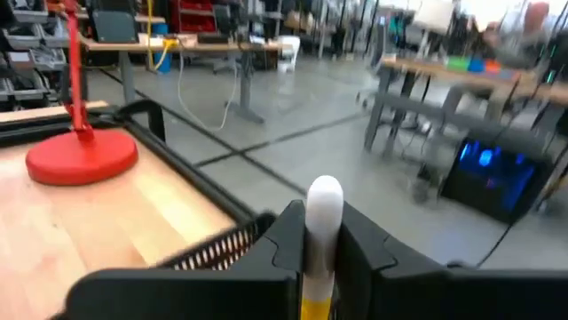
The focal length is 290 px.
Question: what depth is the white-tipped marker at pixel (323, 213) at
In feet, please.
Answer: roughly 0.3 feet

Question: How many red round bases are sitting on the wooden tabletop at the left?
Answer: Just one

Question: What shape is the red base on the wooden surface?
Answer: Round, like a disc

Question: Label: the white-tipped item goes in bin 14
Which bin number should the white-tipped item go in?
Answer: Bin 14

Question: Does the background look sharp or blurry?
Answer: The background looks rather blurry.

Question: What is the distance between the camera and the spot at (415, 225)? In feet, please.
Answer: roughly 5.7 feet

